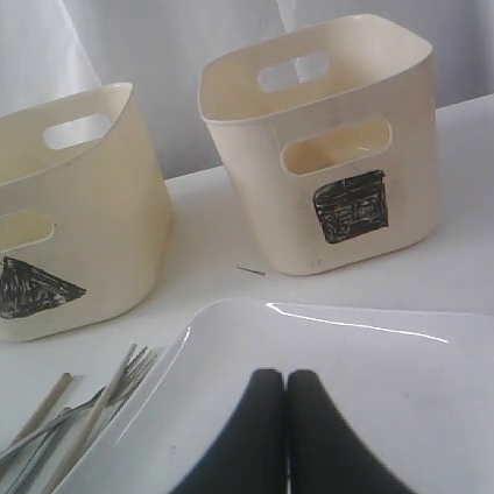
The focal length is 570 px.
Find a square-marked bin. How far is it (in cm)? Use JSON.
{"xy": [329, 156], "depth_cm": 55.2}
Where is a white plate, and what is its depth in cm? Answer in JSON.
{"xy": [432, 387], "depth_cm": 29.9}
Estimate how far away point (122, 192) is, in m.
0.438
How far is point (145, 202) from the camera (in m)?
0.486
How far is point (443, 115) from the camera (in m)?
0.614
